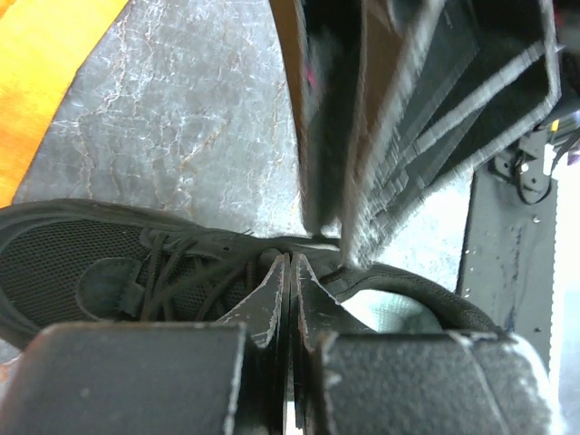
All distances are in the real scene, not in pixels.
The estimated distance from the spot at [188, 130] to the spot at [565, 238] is 40.0 cm.
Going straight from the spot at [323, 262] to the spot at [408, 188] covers 7.7 cm.
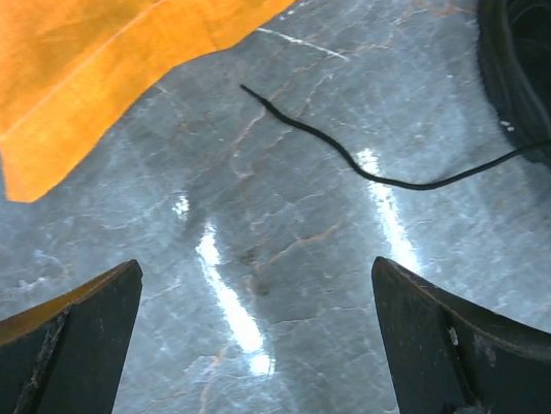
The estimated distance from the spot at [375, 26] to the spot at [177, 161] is 16.7 cm.
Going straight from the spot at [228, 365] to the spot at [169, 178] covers 14.7 cm.
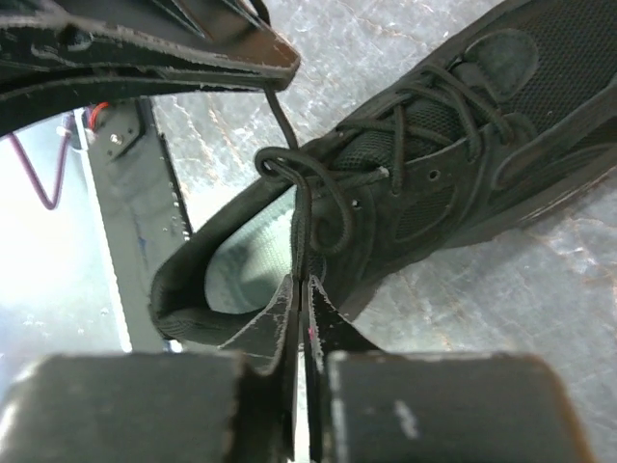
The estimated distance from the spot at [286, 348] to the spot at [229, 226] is 12.3 cm.
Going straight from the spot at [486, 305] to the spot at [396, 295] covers 5.2 cm.
